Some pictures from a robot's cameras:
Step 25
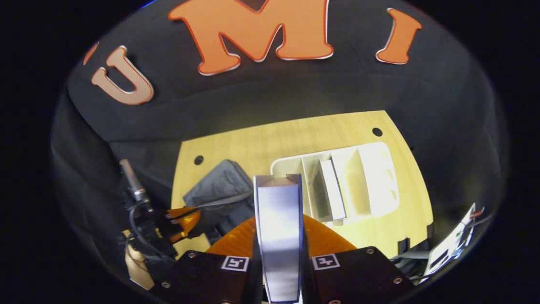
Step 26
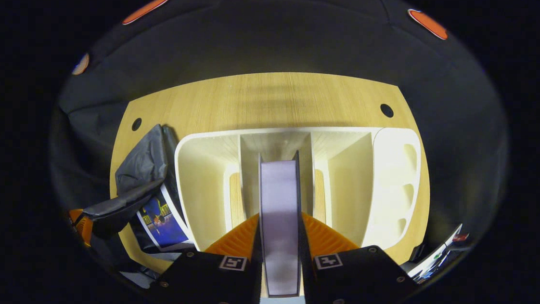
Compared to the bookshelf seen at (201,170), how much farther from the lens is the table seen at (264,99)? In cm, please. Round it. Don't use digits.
Fifteen centimetres.
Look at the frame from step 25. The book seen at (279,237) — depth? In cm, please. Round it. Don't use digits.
Nine centimetres.
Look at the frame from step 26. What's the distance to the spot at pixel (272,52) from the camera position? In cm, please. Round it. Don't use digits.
Thirty centimetres.
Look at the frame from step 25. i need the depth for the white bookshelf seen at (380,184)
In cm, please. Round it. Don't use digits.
Thirty-five centimetres.
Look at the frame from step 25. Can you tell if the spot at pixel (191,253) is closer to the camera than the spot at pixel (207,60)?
Yes.
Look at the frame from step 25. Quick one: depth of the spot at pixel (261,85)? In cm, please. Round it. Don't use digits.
Forty-four centimetres.
